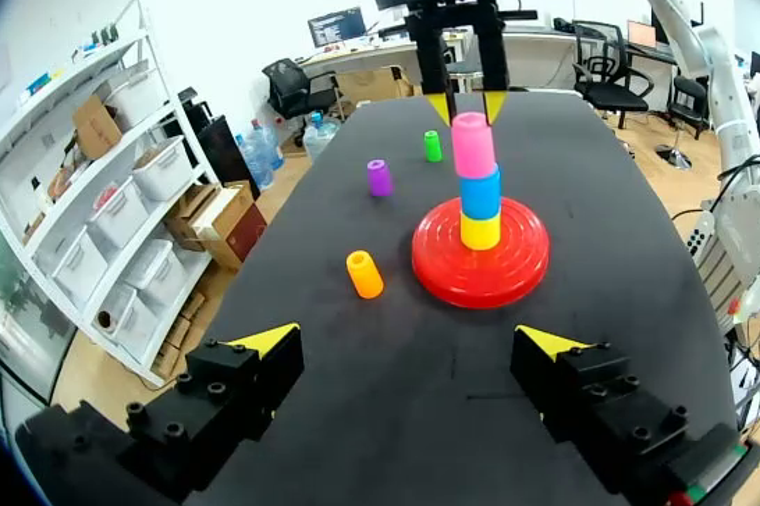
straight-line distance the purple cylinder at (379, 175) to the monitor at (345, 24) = 2782 mm
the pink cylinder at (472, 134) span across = 37 mm
